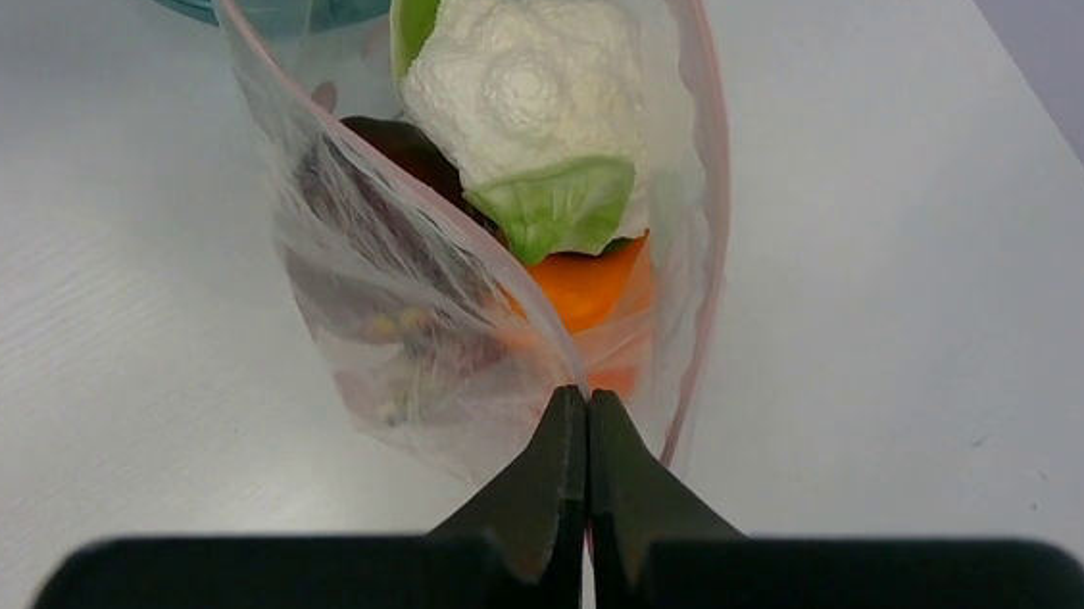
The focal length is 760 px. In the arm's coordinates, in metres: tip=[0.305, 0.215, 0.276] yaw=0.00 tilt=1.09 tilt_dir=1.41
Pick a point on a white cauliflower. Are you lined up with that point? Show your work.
White cauliflower: at (525, 85)
Where the gripper would land if lowered vertically: (444, 438)
Offset right in the picture ~ -0.001 m
Offset up in the picture ~ 0.099 m
Picture right, in the arm's axes = (cos(yaw), sin(yaw)) = (cos(0.00), sin(0.00)) = (1.000, 0.000)
Picture up, in the arm's axes = (-sin(yaw), cos(yaw)) = (0.000, 1.000)
Move = offset right * picture right + offset up * picture up = -0.001 * (1.000, 0.000) + 0.099 * (0.000, 1.000) = (-0.001, 0.099) m
Target = tip + move = (0.305, 0.215) + (-0.001, 0.099) = (0.304, 0.314) m
Distance to move = sqrt((-0.001)**2 + 0.099**2) = 0.099 m
Lined up (within 0.02 m)? 0.099 >= 0.02, so no
